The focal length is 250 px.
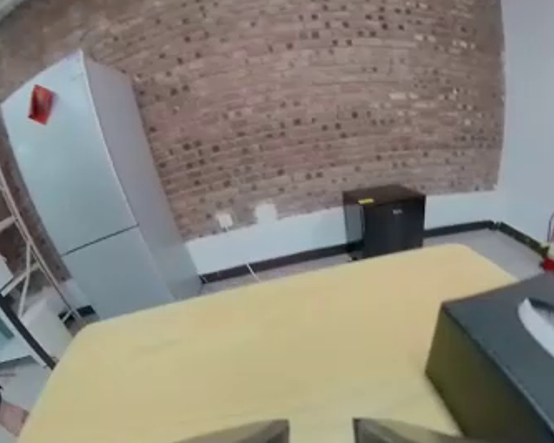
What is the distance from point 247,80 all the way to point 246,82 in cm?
1.4

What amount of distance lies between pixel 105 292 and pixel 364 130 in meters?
1.892

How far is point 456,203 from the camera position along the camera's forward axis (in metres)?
1.835

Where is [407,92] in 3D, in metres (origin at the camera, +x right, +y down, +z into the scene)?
(0.847, -0.948, 1.604)

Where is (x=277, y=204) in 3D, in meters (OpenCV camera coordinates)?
(0.005, -0.119, 1.824)

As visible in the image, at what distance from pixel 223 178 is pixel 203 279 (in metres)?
0.772

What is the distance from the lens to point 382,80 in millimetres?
1585

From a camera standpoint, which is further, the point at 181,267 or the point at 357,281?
the point at 181,267

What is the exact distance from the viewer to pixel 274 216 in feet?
6.056

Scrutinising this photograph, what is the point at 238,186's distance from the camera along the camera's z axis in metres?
1.773

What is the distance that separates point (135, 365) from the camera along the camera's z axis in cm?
23.1

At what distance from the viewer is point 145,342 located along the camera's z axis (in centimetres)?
26.7

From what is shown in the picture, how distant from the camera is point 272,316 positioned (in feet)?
0.867

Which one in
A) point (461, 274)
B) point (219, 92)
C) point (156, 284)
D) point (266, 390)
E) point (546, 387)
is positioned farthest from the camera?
point (219, 92)

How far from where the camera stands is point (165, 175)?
171.9cm

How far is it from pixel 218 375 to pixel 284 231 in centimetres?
167.3

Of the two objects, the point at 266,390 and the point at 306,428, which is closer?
the point at 306,428
